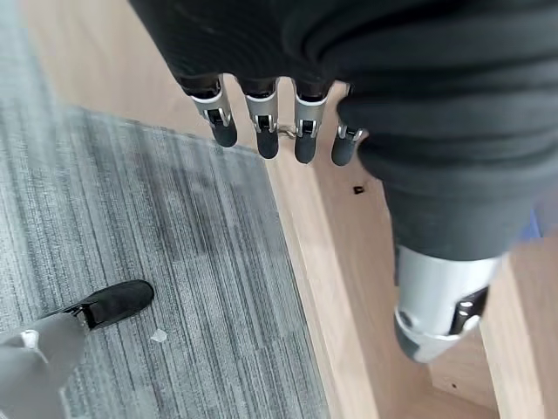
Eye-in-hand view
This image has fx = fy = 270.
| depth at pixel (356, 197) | 0.744m. |
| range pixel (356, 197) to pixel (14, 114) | 0.722m. |
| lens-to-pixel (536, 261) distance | 0.395m. |
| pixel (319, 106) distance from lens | 0.140m. |
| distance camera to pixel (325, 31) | 0.050m. |
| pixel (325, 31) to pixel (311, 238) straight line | 0.624m. |
